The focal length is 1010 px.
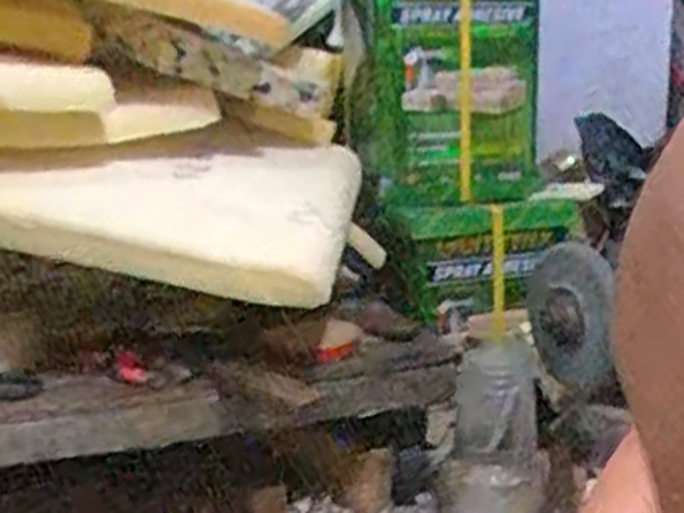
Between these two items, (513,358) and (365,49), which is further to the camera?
(365,49)

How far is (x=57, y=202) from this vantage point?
0.97 meters

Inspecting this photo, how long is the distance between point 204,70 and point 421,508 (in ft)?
1.77

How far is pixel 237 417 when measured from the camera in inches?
39.72

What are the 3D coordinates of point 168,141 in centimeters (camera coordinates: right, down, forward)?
(-18.1, -12.1, 107.9)

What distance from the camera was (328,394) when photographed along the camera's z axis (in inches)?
39.44

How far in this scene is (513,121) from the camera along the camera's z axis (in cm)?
139.6

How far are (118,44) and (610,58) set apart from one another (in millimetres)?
990

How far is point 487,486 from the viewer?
974 mm

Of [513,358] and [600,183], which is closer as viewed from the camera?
[513,358]

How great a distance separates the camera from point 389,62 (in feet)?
4.45

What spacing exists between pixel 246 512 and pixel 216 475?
65mm

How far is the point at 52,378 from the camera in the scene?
3.219 feet

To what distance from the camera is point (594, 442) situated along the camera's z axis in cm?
122.5

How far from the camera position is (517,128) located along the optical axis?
4.605 ft

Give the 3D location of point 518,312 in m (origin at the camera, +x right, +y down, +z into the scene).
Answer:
(0.233, 0.073, 1.327)

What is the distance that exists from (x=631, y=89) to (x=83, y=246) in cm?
117.2

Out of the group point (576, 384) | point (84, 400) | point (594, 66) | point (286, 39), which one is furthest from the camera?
point (594, 66)

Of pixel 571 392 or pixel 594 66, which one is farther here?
pixel 594 66

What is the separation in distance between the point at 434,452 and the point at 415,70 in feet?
1.67

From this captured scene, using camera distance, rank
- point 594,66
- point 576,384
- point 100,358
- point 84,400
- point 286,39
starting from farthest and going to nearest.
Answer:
point 594,66 → point 286,39 → point 576,384 → point 100,358 → point 84,400

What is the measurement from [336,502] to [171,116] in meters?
0.46

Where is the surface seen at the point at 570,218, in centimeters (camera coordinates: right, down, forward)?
(31.6, -5.3, 139.2)
